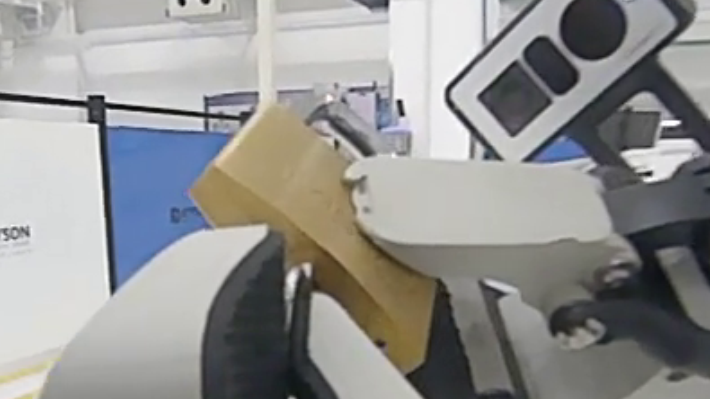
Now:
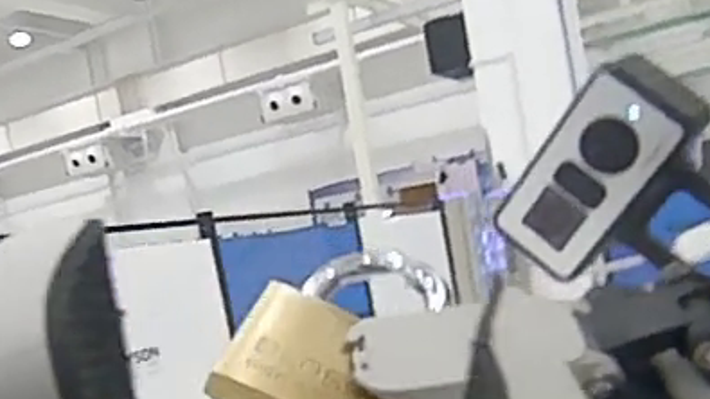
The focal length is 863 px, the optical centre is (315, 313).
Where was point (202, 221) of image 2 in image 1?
[92, 105]
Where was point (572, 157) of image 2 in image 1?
[549, 33]
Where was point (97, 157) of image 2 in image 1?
out of view
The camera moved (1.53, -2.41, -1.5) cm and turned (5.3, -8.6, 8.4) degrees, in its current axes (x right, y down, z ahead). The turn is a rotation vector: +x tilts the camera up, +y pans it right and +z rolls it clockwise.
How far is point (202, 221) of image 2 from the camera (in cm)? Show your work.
Same point in image 1: (92, 105)
Lens distortion: small
With the camera's turn undone = (92, 105) rotated by (-5.3, 8.6, -8.4) degrees = (207, 216)
Parallax in x = 207 - 202 = 5 px, too small to triangulate
Depth ≈ 371.5 cm
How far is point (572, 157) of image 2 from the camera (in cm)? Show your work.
Same point in image 1: (549, 33)
Lens distortion: small
With the camera's turn undone = (549, 33) rotated by (-5.3, 8.6, -8.4) degrees = (646, 66)
Parallax in y = 66 - 157 = -91 px
Pixels from centre = 66 - 313 = -247 px
Depth = (focal length * move down - pixels from centre * move ahead) / parallax = (863 * (-2.41) - (-247) * (-1.5)) / (-91) = (-2079.83 - 370.5) / (-91) = -2450.33 / (-91) = 26.9 cm
